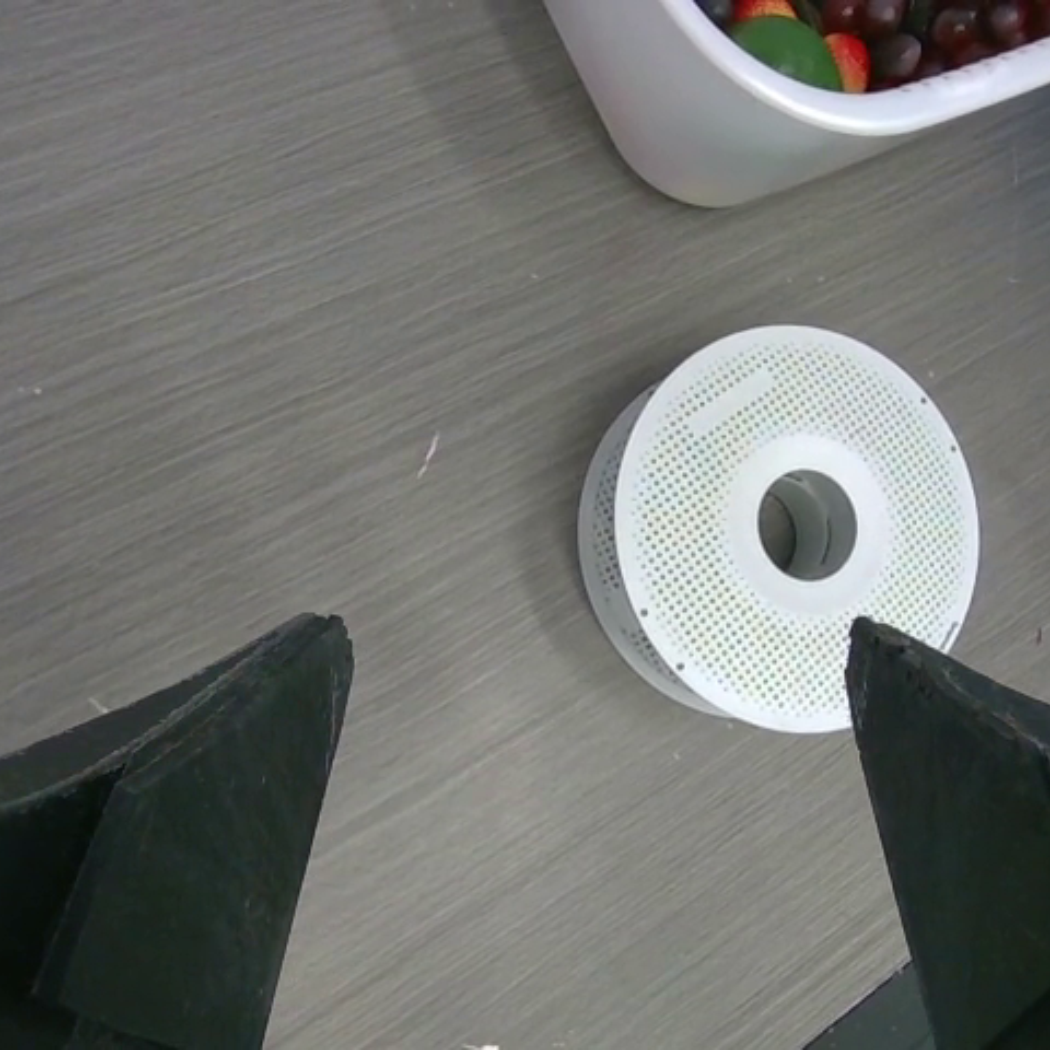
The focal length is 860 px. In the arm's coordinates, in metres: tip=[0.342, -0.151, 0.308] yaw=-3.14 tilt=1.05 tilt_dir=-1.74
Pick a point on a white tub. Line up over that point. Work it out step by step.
White tub: at (716, 130)
Spot straight below the gripper: (436, 650)
Error right in the picture ≈ 0.108 m
Error up in the picture ≈ 0.233 m
Picture right, in the arm's axes = (cos(yaw), sin(yaw)) = (cos(-3.14), sin(-3.14)) = (-1.000, -0.002)
Picture up, in the arm's axes = (-sin(yaw), cos(yaw)) = (0.002, -1.000)
Move = error right * picture right + error up * picture up = 0.108 * (-1.000, -0.002) + 0.233 * (0.002, -1.000) = (-0.108, -0.233) m
New position = tip + move = (0.342, -0.151) + (-0.108, -0.233) = (0.234, -0.384) m
Distance to move = sqrt((-0.108)^2 + (-0.233)^2) = 0.257 m
Lined up before moving (within 0.02 m)? 0.257 >= 0.02, so no
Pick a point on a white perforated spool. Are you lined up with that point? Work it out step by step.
White perforated spool: at (736, 635)
Spot straight below the gripper: (436, 650)
Error right in the picture ≈ 0.131 m
Error up in the picture ≈ 0.007 m
Picture right, in the arm's axes = (cos(yaw), sin(yaw)) = (cos(-3.14), sin(-3.14)) = (-1.000, -0.002)
Picture up, in the arm's axes = (-sin(yaw), cos(yaw)) = (0.002, -1.000)
Move = error right * picture right + error up * picture up = 0.131 * (-1.000, -0.002) + 0.007 * (0.002, -1.000) = (-0.131, -0.007) m
New position = tip + move = (0.342, -0.151) + (-0.131, -0.007) = (0.211, -0.158) m
Distance to move = sqrt((-0.131)^2 + (-0.007)^2) = 0.131 m
Lined up (within 0.02 m)? 0.131 >= 0.02, so no
